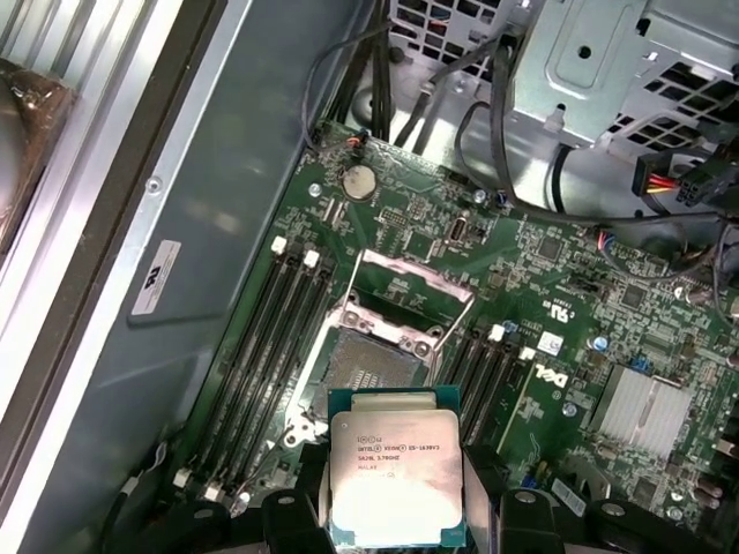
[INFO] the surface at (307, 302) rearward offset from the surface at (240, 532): 0.180 metres
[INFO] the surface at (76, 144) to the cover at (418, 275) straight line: 0.248 metres
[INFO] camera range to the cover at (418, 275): 0.279 metres
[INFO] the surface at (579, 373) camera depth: 0.276 metres
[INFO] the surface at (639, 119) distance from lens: 0.260 metres
